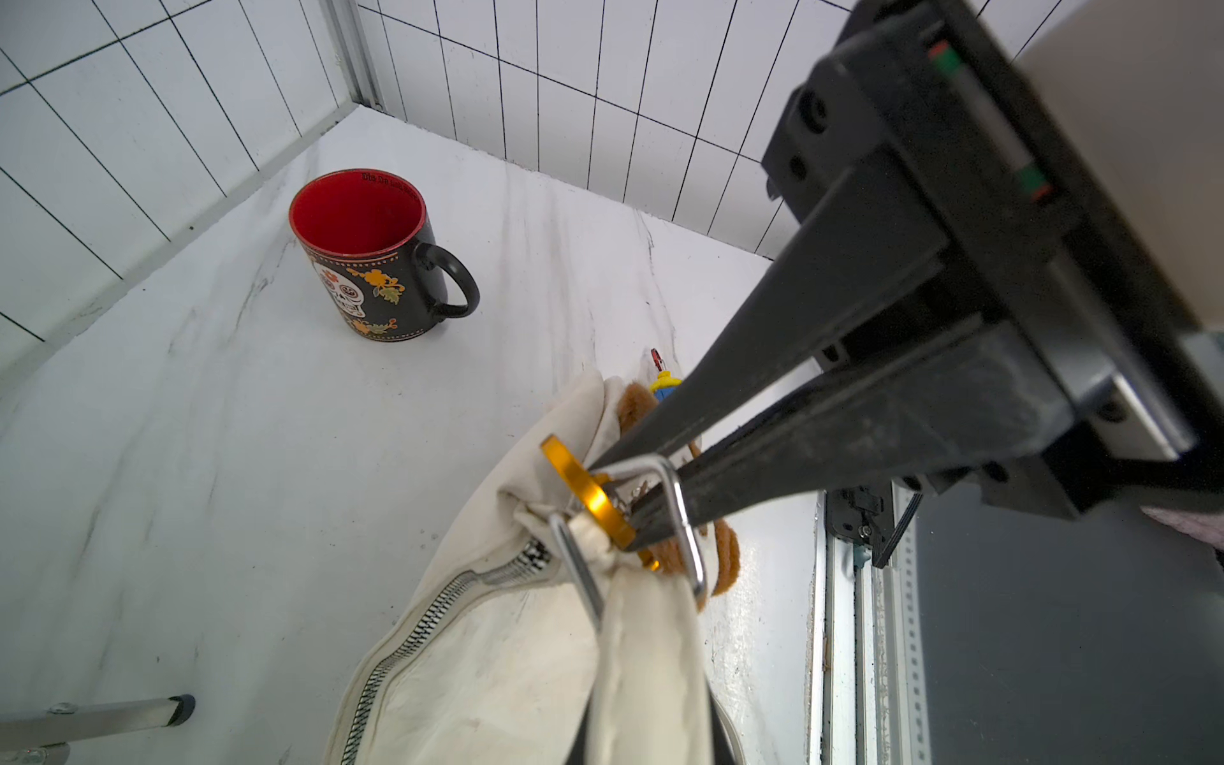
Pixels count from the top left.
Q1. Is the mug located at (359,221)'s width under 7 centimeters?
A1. no

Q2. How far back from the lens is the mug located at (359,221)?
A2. 39.1 centimeters

